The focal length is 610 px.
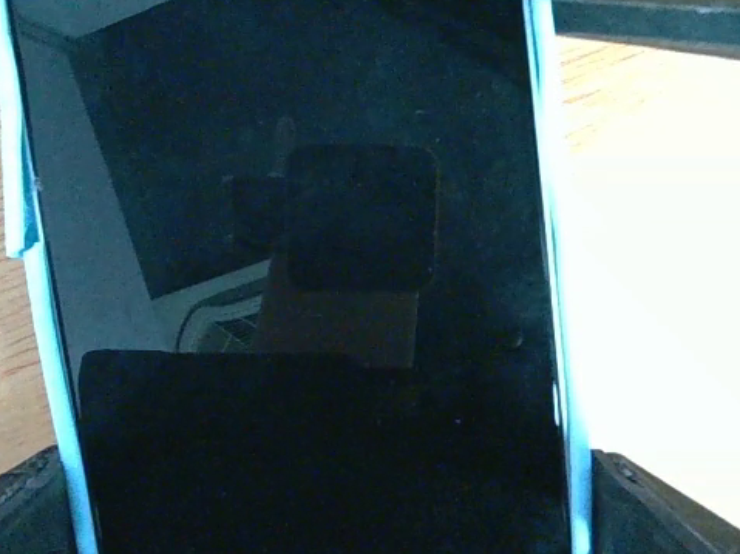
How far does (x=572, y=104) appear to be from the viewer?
4.65 inches

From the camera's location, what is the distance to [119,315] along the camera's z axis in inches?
3.23

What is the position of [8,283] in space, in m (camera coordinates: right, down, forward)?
(-0.056, 0.001, 0.089)

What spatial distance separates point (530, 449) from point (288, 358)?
0.036 metres

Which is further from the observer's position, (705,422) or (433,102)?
(705,422)

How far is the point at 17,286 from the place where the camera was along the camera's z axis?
0.294ft

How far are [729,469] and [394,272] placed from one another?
0.347 ft

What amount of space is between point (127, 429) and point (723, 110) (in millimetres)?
131

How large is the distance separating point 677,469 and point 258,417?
0.326ft

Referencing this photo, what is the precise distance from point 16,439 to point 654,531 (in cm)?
9.2

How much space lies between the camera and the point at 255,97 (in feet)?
0.260

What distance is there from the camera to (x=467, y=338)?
0.277 feet

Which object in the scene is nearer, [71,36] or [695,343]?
[71,36]

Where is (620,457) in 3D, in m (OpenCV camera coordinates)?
(0.037, 0.027, 0.092)

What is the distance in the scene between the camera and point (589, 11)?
0.315 feet

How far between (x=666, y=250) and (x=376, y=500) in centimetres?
8.3

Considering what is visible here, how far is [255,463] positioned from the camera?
8.5 centimetres

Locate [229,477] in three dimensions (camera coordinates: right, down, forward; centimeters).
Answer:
(-2.0, 2.9, 8.5)

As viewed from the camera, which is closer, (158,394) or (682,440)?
(158,394)

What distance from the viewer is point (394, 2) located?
3.08 inches

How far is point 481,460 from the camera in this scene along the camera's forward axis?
0.283 ft
